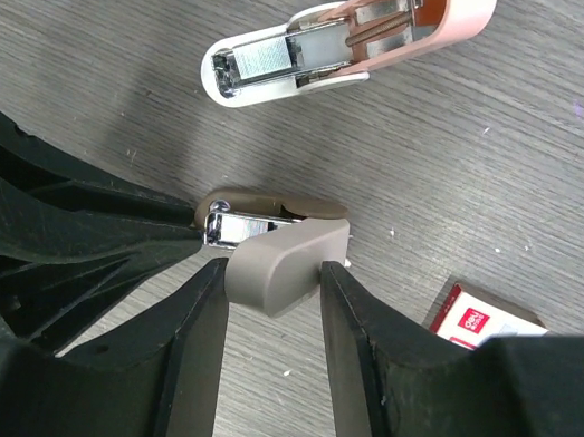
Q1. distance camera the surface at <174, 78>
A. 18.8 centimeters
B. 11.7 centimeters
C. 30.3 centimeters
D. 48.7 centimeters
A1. A

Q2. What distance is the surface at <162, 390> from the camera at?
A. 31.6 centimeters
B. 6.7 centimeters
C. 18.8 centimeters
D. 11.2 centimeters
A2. B

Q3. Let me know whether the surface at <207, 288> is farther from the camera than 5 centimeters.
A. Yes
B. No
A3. A

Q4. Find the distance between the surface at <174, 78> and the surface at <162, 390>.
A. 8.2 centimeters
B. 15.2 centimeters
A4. B

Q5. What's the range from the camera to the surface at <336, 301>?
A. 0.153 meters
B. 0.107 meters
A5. B

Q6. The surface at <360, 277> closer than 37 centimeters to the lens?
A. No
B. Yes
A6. B

